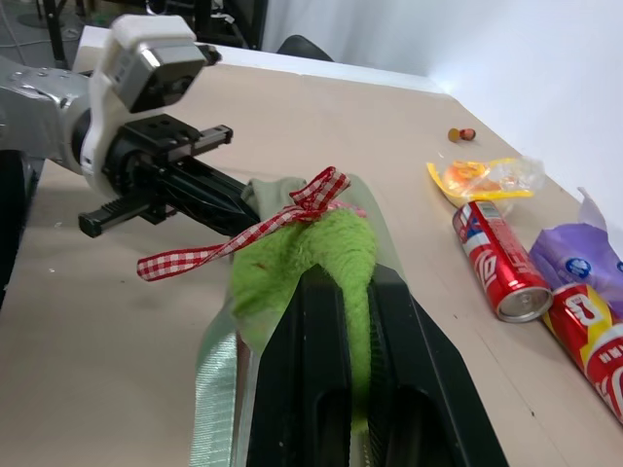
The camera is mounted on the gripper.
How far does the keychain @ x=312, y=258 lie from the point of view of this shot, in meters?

About 0.095 m.

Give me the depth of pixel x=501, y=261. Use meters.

About 0.381 m.

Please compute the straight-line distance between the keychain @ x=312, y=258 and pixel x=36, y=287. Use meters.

About 0.284 m.

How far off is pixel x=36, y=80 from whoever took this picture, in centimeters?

About 23.4 cm.

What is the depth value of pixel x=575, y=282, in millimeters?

About 396 mm.

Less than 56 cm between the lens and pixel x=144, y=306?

Yes.

